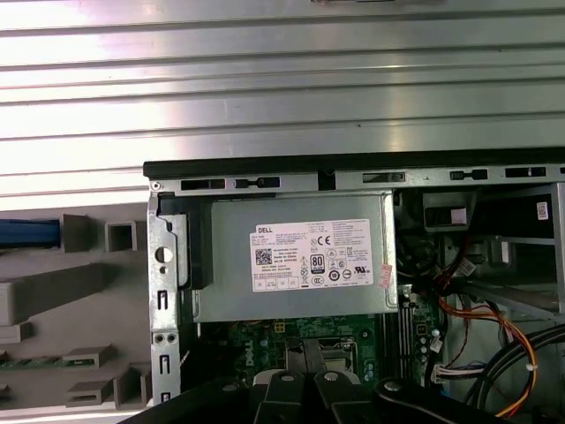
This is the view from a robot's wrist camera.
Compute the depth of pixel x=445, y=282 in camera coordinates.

Estimated at 32.2 centimetres.

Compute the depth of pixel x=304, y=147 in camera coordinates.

Estimated at 38.6 centimetres.

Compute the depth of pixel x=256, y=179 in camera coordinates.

Estimated at 21.4 centimetres.

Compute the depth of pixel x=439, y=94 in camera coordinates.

Estimated at 39.1 centimetres.

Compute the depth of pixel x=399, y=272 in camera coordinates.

Estimated at 35.9 centimetres.

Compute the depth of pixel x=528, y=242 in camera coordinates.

Estimated at 25.6 centimetres.

